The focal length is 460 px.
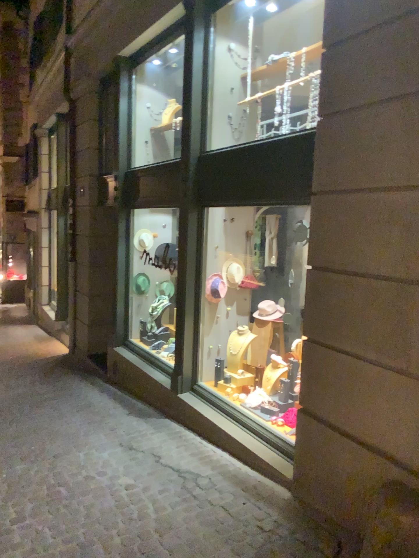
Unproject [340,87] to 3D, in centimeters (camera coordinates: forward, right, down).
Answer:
(272, 77, -109)

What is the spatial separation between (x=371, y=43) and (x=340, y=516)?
8.87ft

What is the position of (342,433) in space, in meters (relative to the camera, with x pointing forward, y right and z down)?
(2.76, 0.80, 0.96)

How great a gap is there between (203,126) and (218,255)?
4.20ft

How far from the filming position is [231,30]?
15.0ft

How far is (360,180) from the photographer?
103 inches

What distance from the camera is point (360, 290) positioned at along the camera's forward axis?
2619mm

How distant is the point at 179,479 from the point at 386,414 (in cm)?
166

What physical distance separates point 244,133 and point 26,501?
3756mm

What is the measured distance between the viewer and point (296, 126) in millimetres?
3764

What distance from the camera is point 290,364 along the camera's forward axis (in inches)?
174

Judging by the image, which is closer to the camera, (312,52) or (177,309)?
(312,52)

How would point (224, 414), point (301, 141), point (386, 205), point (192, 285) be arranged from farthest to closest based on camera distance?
point (192, 285)
point (224, 414)
point (301, 141)
point (386, 205)

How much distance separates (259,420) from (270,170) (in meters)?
2.04

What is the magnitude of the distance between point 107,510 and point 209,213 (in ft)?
9.14

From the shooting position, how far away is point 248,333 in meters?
4.73

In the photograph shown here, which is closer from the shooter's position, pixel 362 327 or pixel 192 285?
pixel 362 327

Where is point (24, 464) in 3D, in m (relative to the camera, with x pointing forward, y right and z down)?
(3.67, -1.46, 1.52)

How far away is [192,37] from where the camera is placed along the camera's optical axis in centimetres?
441

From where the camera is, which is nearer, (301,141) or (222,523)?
(222,523)

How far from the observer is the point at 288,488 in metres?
3.16

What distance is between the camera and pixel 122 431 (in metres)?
4.30

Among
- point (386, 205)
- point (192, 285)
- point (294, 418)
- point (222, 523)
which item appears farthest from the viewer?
point (192, 285)
